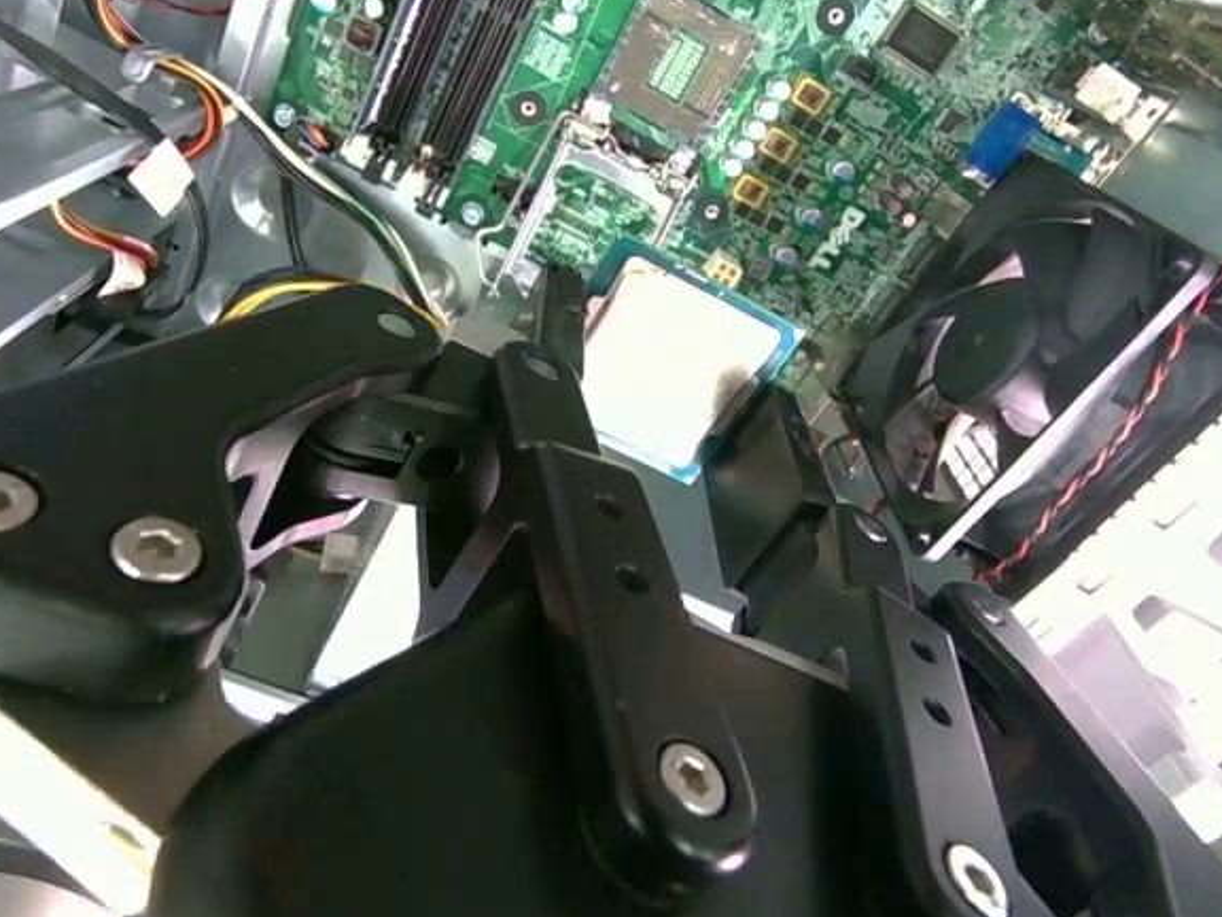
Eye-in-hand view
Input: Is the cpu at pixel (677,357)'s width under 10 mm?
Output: no
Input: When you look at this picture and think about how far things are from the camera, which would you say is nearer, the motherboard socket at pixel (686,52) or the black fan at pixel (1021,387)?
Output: the black fan
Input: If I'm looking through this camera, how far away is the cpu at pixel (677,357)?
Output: 149 mm
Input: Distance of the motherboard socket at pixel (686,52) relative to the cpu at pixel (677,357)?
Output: 172 mm
